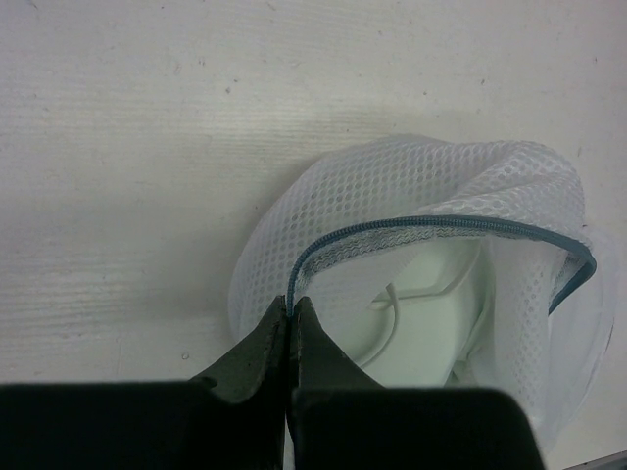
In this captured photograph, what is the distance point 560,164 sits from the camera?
0.155 metres

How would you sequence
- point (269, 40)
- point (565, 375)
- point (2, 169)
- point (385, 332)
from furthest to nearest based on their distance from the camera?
point (565, 375) → point (385, 332) → point (269, 40) → point (2, 169)

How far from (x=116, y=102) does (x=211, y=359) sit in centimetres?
14.1

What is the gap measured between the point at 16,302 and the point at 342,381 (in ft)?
0.670

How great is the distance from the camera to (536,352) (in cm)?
18.4

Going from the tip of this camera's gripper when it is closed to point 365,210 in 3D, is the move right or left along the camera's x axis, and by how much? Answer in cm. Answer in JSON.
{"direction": "right", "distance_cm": 2.8}

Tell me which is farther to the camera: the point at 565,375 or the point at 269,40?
the point at 565,375

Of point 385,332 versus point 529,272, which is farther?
point 385,332

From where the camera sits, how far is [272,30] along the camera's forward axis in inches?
7.74

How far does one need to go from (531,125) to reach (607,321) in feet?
0.583

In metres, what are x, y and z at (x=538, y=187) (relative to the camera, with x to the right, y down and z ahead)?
(0.087, -0.020, 0.151)

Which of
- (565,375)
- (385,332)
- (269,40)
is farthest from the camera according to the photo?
(565,375)

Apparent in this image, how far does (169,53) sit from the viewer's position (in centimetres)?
18.3

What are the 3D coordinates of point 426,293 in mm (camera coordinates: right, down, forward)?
(63, 33, 226)

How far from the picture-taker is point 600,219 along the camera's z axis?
0.296 meters

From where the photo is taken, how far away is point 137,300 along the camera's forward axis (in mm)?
195

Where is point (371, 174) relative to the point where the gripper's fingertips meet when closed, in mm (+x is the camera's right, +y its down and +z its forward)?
(31, -53, 24)

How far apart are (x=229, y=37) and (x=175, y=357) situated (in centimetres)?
16.9

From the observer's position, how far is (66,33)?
16.9 cm

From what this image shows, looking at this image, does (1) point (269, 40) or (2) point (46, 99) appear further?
(1) point (269, 40)

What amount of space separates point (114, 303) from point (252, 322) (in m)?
0.076

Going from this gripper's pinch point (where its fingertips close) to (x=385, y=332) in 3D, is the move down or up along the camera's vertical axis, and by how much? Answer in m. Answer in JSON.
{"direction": "down", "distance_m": 0.031}

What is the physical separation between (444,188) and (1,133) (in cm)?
19.5

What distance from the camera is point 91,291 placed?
18.7cm

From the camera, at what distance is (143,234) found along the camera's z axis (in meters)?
0.191

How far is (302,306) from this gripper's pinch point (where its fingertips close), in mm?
20

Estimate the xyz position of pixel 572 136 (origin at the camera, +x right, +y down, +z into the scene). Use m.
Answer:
(0.183, -0.074, 0.274)
